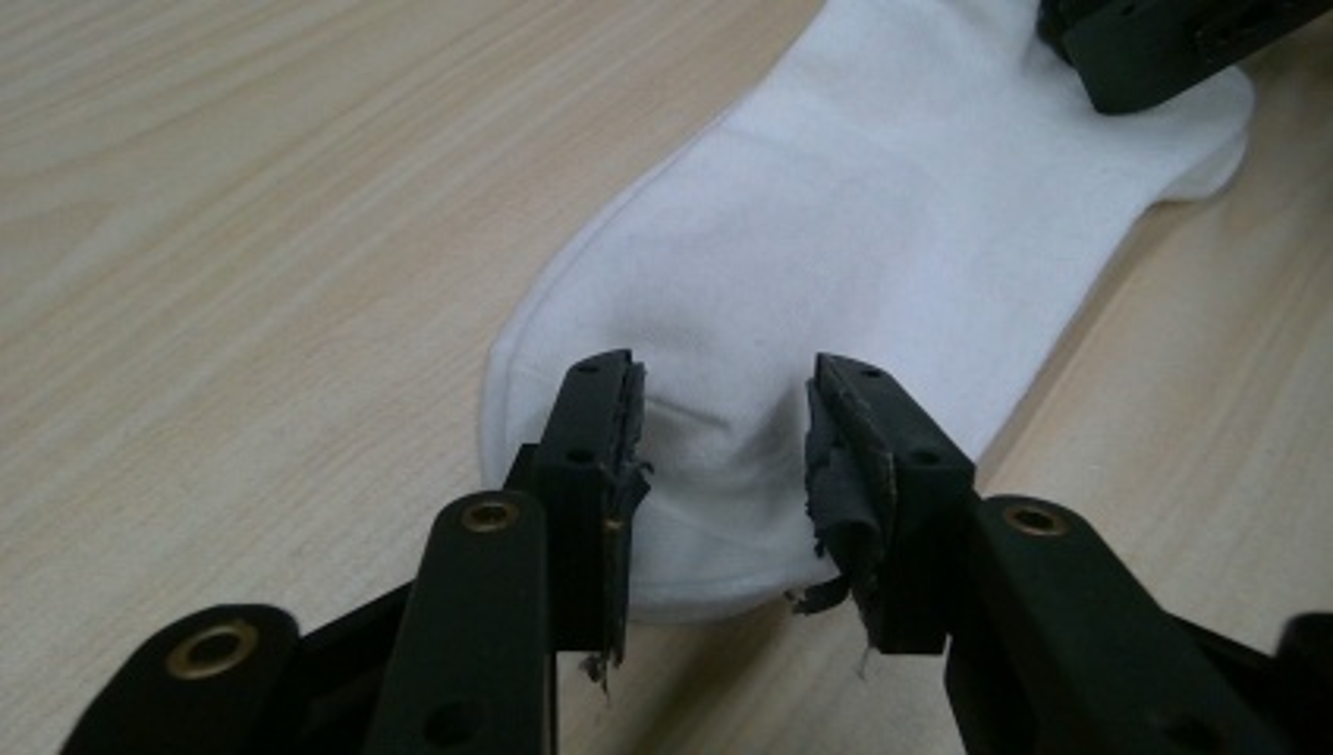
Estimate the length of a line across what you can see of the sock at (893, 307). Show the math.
True size ~ 7.9 cm
Endpoints: (713, 127), (1004, 418)
Apparent size = sqrt((1004 - 713)**2 + (418 - 127)**2) = 412 px
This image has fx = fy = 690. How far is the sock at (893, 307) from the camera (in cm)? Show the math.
Distance from the camera = focal length * true size / apparent size = 690 * 7.9 / 412 = 13.2 cm
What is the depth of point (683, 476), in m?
0.098
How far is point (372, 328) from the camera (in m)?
0.127
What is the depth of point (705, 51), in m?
0.169
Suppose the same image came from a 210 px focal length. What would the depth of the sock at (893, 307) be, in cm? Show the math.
Distance from the camera = focal length * true size / apparent size = 210 * 7.9 / 412 = 4.0 cm
